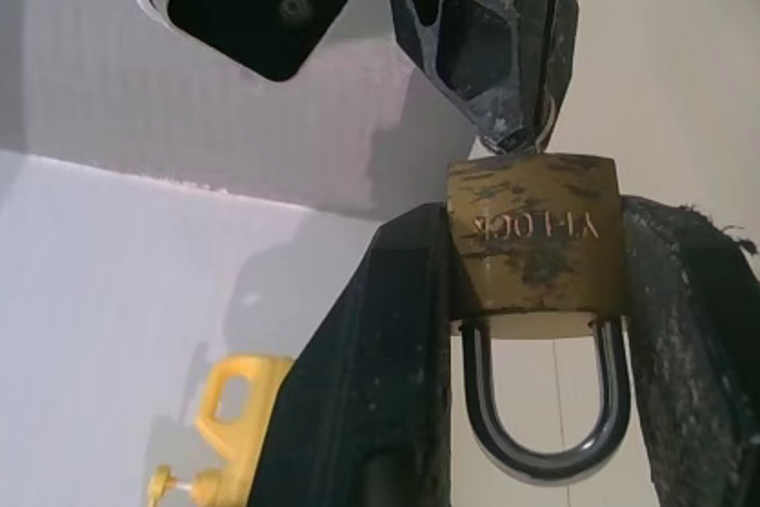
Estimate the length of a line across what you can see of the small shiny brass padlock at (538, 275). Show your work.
True span ≈ 4.1 cm
Endpoints: (534, 154), (545, 481)
Span in the image = √((545 - 534)² + (481 - 154)²) = 327 px
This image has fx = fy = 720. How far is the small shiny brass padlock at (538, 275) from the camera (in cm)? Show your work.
Depth = focal length × true span / span in the image = 720 × 4.1 / 327 = 9.0 cm
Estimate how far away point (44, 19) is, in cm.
65.5
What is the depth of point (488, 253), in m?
0.091
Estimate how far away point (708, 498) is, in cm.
6.5
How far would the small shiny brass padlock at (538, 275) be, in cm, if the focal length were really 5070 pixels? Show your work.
Depth = focal length × true span / span in the image = 5070 × 4.1 / 327 = 63.6 cm
